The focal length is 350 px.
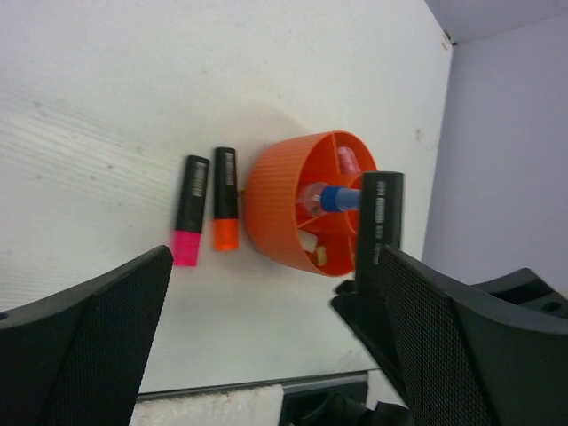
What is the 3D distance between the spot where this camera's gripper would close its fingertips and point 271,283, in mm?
274

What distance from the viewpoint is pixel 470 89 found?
2.541 feet

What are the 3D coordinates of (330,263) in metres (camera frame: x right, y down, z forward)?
(0.046, 0.053, 0.387)

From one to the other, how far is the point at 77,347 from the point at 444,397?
0.095 m

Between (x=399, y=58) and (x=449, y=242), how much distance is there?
0.381 m

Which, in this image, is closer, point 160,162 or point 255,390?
point 160,162

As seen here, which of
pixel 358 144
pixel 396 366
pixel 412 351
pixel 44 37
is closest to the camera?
pixel 412 351

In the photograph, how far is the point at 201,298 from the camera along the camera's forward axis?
349 mm

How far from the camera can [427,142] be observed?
0.711m

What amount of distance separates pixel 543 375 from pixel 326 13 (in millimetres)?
509

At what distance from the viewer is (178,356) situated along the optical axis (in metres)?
0.334

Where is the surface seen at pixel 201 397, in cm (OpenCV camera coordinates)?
(-8.9, 18.4, 34.9)

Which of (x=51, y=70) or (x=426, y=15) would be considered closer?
(x=51, y=70)

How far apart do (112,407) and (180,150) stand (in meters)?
0.260

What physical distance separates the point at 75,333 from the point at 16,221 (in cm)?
21.2

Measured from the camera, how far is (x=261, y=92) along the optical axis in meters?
0.392

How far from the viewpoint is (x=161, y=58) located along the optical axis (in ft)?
1.015

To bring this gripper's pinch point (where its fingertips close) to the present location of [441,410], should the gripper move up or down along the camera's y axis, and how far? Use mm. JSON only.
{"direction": "down", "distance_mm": 29}

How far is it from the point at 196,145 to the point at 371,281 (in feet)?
0.726

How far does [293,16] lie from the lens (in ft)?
1.388

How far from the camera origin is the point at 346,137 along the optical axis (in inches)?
14.09

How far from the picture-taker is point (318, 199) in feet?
0.960

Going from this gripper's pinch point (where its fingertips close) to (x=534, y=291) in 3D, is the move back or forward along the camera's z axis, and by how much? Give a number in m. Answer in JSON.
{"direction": "forward", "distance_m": 0.048}

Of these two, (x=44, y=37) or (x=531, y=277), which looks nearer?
(x=531, y=277)

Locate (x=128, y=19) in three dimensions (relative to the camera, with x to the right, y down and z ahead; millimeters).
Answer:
(-136, -165, 287)

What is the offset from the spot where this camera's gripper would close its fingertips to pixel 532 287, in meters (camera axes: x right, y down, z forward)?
(0.148, 0.017, 0.049)

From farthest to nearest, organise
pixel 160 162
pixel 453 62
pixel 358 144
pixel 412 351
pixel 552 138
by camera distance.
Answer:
pixel 453 62
pixel 552 138
pixel 358 144
pixel 160 162
pixel 412 351
